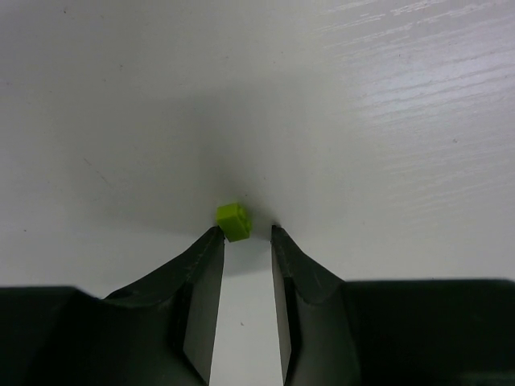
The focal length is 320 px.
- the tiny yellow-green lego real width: 1.4cm
